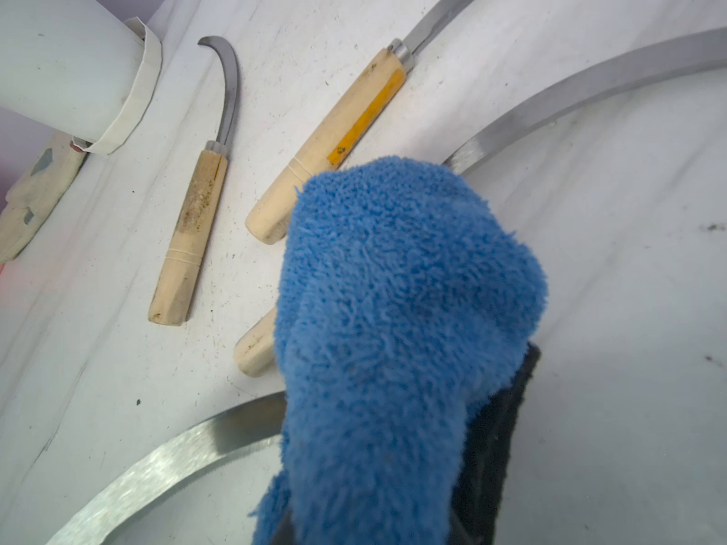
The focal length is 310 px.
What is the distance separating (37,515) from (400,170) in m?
0.437

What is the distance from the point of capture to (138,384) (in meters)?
0.251

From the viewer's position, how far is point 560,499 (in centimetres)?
11.1

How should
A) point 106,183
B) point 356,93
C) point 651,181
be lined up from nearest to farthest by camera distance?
1. point 651,181
2. point 356,93
3. point 106,183

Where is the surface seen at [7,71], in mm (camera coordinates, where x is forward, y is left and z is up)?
(271, 318, 167)

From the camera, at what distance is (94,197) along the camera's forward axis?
0.375 m

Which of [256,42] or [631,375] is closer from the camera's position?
[631,375]

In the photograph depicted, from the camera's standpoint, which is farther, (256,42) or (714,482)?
(256,42)

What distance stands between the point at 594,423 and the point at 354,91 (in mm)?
183

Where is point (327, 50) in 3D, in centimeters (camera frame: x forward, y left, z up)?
(22.2, 2.6, 15.3)

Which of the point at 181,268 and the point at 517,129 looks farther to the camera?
the point at 181,268

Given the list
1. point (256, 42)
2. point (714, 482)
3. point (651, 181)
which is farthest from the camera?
point (256, 42)

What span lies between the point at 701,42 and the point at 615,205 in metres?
0.067

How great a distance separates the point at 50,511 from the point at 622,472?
1.405ft

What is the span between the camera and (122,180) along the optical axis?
0.346 metres

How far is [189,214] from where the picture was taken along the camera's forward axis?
8.95 inches

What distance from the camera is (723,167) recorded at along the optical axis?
0.350 feet

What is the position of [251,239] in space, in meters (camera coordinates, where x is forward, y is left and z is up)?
(0.220, 0.080, 0.023)

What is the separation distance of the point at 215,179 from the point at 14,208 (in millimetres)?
478

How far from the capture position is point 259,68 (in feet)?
0.850

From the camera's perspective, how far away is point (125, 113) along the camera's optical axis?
1.109 feet

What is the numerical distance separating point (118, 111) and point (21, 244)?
0.287 m

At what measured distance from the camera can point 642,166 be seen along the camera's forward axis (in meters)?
0.118
